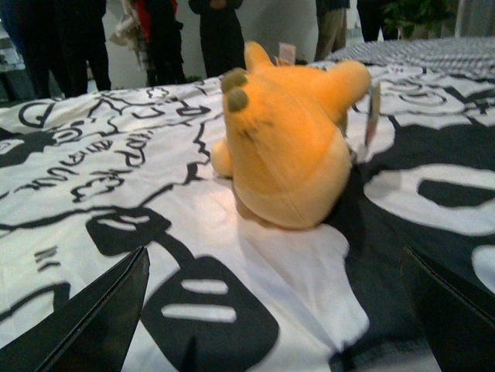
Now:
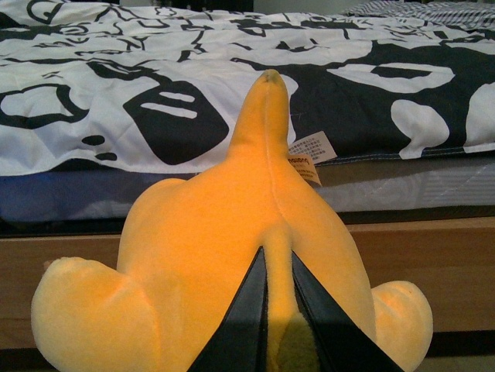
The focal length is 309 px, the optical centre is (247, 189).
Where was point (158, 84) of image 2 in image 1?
[176, 264]
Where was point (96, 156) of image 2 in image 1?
out of view
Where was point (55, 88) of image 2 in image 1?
[49, 296]
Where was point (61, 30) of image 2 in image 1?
[54, 137]
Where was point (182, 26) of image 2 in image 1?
[177, 111]
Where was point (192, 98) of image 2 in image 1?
[224, 288]
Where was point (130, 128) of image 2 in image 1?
[152, 363]
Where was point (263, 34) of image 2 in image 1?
hidden
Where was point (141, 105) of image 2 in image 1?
[162, 316]
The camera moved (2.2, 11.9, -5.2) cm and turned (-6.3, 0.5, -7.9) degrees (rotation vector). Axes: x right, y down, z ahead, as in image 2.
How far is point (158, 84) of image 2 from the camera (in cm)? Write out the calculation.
Match in image 1: (176, 264)
Lens distortion: small
With the camera's turn undone = (176, 264) rotated by (6.3, -0.5, 7.9) degrees = (167, 219)
Shift in y = 219 - 84 = 135 px
Pixels from centre = 219 - 189 = 30 px
Depth = (focal length × move down - pixels from centre × move ahead) / shift = (309 × 11.9 - 30 × (-5.2)) / 135 = (3677.1 - (-156)) / 135 = 3833.1 / 135 = 28.4 cm
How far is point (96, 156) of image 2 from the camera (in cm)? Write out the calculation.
Match in image 1: out of view, so can't triangulate
Estimated depth ≈ 23.5 cm
